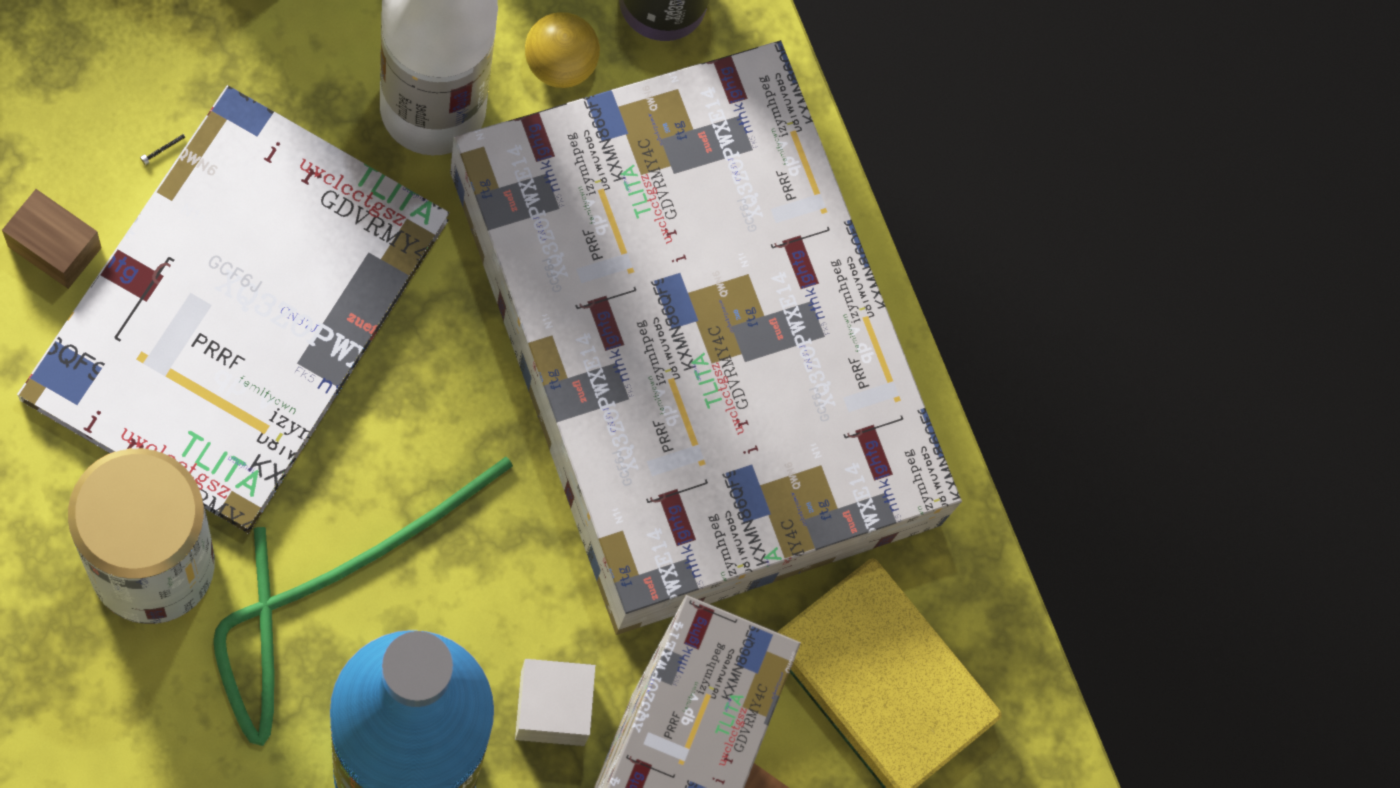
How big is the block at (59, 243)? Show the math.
True size ≈ 4.6 cm
Edges: (15, 213), (88, 263)
Size in the image = √((88 − 15)² + (263 − 213)²) = 88 px
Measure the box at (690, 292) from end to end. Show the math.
True size ≈ 28.3 cm
Edges: (617, 88), (791, 575)
Size in the image = √((791 − 617)² + (575 − 88)²) = 517 px
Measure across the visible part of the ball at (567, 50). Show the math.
True size ≈ 4.1 cm
Edges: (525, 50), (599, 50)
Size in the image = 599 − 525 = 74 px
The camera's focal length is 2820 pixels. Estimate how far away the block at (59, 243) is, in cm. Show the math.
Distance from the camera = focal length × true size / size in the image = 2820 × 4.6 / 88 = 147.4 cm
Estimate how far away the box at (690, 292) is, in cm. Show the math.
Distance from the camera = focal length × true size / size in the image = 2820 × 28.3 / 517 = 154.4 cm
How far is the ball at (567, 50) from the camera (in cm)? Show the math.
Distance from the camera = focal length × true size / size in the image = 2820 × 4.1 / 74 = 156.2 cm
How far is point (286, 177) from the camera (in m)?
1.556
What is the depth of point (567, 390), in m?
1.495
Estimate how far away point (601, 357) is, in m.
1.502
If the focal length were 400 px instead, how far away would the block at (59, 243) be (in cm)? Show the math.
Distance from the camera = focal length × true size / size in the image = 400 × 4.6 / 88 = 20.9 cm
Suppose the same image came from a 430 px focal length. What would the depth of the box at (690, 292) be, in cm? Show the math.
Distance from the camera = focal length × true size / size in the image = 430 × 28.3 / 517 = 23.5 cm
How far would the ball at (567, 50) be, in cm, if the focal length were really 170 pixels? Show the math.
Distance from the camera = focal length × true size / size in the image = 170 × 4.1 / 74 = 9.4 cm
